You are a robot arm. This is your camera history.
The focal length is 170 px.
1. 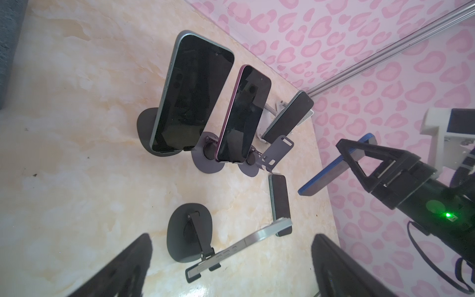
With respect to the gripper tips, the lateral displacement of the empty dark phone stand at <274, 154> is 98 millimeters right.
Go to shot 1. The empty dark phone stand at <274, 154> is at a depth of 360 millimeters.
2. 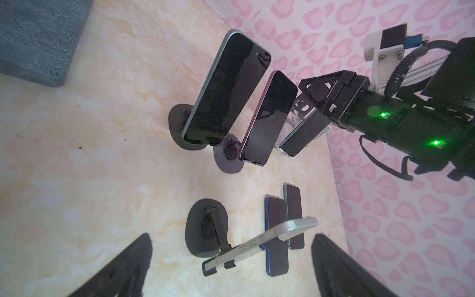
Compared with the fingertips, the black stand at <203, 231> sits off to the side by 42 millimeters left.
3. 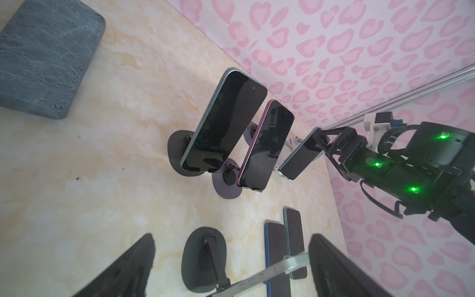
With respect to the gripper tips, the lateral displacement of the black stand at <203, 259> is 41 millimeters left.
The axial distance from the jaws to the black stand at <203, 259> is 96 millimeters.
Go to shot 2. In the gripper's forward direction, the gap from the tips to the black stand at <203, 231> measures 119 millimeters.
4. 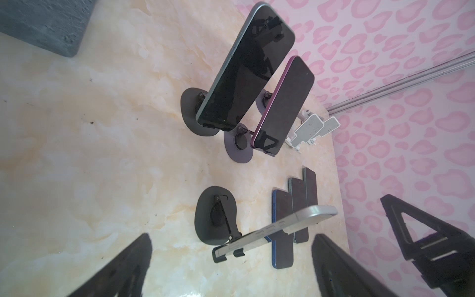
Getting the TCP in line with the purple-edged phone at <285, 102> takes 92 millimeters right and 29 millimeters up.
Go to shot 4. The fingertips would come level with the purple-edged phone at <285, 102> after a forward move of 211 millimeters.
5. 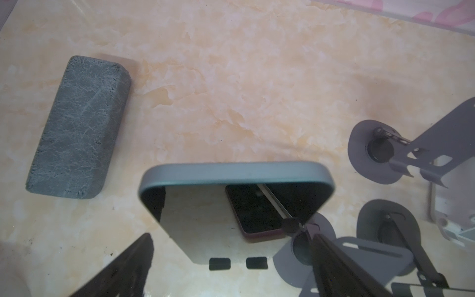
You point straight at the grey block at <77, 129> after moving 177 millimeters left and 20 millimeters up.
